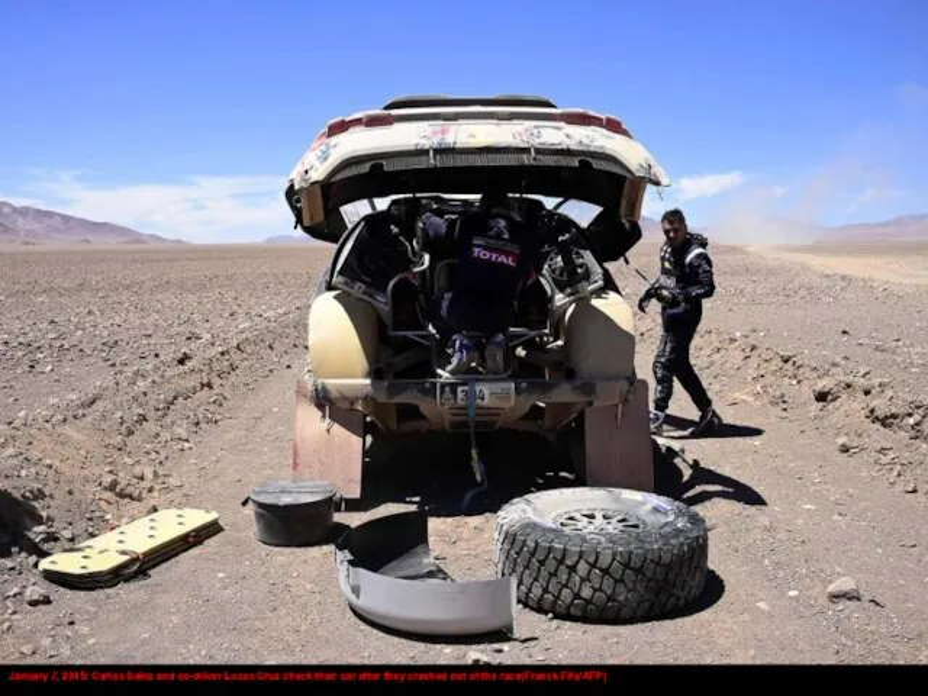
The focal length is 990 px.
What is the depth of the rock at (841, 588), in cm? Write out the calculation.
Endpoints: (826, 592), (860, 592)
Actual span ~ 16.4 cm
Apparent span = 860 - 826 = 34 px
Depth = focal length * actual span / apparent span = 990 * 16.4 / 34 = 477.5 cm
